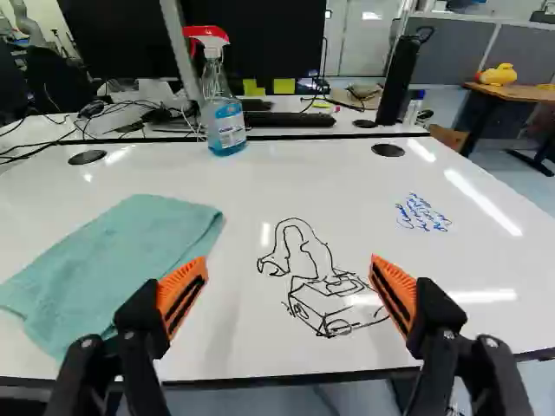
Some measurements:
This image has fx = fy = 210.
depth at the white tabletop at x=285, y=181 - 46 cm.
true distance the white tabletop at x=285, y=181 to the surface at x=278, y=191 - 4 cm.
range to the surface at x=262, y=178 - 47 cm.
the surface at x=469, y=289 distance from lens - 26 cm.
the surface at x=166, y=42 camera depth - 50 cm.
